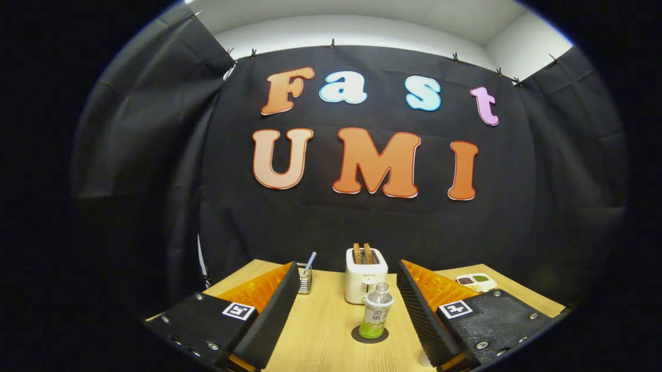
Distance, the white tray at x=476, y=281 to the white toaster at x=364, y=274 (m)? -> 0.499m
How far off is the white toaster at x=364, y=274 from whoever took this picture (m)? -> 0.447m
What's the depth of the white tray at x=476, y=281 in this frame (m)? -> 0.495m
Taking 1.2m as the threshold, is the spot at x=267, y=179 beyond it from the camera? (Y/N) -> N
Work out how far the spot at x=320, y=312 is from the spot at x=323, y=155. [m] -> 0.664m
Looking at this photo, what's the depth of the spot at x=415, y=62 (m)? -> 0.823m
